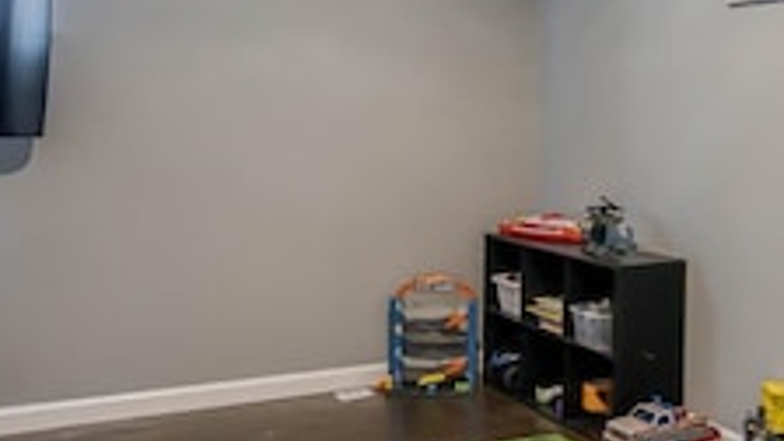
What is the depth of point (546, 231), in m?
3.719
